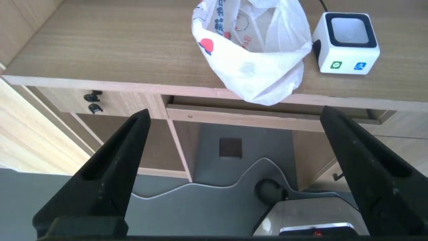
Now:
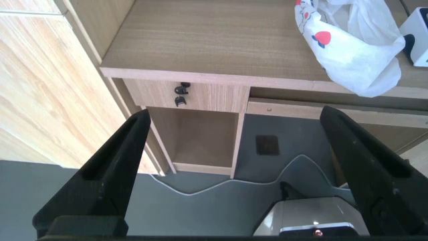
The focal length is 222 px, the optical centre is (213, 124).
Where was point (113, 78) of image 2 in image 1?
[26, 86]
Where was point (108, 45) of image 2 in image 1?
[17, 51]
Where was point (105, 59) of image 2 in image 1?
[9, 67]
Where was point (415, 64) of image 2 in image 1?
[321, 70]
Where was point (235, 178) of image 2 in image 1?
[194, 181]
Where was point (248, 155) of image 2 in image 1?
[210, 158]
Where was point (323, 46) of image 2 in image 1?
[209, 53]
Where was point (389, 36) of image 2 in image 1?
[301, 41]
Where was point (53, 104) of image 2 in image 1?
out of view
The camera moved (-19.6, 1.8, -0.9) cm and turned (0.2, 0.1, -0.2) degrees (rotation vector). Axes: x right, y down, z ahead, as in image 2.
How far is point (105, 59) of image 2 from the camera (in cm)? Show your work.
In image 1: (9, 67)
Lens distortion: small
Corrected for the turn = (9, 67) rotated by (-0.2, -0.1, 0.2) degrees = (9, 67)
Disparity in x = 9 - 105 = -96 px
Pixels from centre = 9 - 213 = -204 px
Depth = (focal length * move right - pixels from centre * move ahead) / disparity = (222 * (-19.6) - (-204) * (-0.9)) / (-96) = (-4351.2 - 183.6) / (-96) = -4534.8 / (-96) = 47.2 cm
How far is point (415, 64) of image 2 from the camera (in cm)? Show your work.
In image 1: (321, 70)
Lens distortion: small
Corrected for the turn = (321, 70) rotated by (-0.2, -0.1, 0.2) degrees = (321, 71)
Disparity in x = 321 - 415 = -94 px
Pixels from centre = 321 - 213 = 108 px
Depth = (focal length * move right - pixels from centre * move ahead) / disparity = (222 * (-19.6) - 108 * (-0.9)) / (-94) = (-4351.2 - (-97.2)) / (-94) = -4254 / (-94) = 45.3 cm
